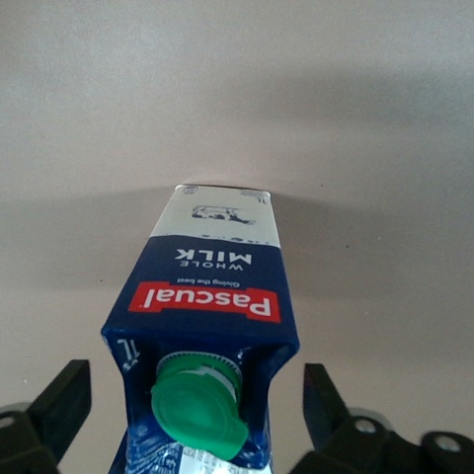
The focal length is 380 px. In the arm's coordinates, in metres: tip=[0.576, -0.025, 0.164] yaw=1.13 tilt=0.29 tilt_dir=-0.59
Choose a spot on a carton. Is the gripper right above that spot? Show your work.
Carton: at (209, 286)
Spot straight below the gripper: (197, 385)
Error right in the image ≈ 0.005 m
Error up in the image ≈ 0.042 m
Image right, in the arm's axes = (cos(yaw), sin(yaw)) = (cos(1.13), sin(1.13)) = (0.427, 0.904)
Image up, in the arm's axes = (-sin(yaw), cos(yaw)) = (-0.904, 0.427)
Move = error right × image right + error up × image up = 0.005 × (0.427, 0.904) + 0.042 × (-0.904, 0.427) = (-0.036, 0.022) m
Goal = tip + move = (0.576, -0.025) + (-0.036, 0.022) = (0.540, -0.003) m
Distance to move = √((-0.036)² + 0.022²) = 0.042 m
Lined up (within 0.02 m)? 0.042 ≥ 0.02, so no
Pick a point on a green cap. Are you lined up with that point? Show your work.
Green cap: at (197, 405)
Spot straight below the gripper: (197, 385)
Error right in the image ≈ 0.005 m
Error up in the image ≈ 0.023 m, ignoring height (the point only appears below the landing spot because of the viewpoint)
Image right, in the arm's axes = (cos(yaw), sin(yaw)) = (cos(1.13), sin(1.13)) = (0.427, 0.904)
Image up, in the arm's axes = (-sin(yaw), cos(yaw)) = (-0.904, 0.427)
Move = error right × image right + error up × image up = 0.005 × (0.427, 0.904) + 0.023 × (-0.904, 0.427) = (-0.019, 0.014) m
Goal = tip + move = (0.576, -0.025) + (-0.019, 0.014) = (0.557, -0.011) m
Distance to move = √((-0.019)² + 0.014²) = 0.024 m
Lined up (within 0.02 m)? 0.024 ≥ 0.02, so no
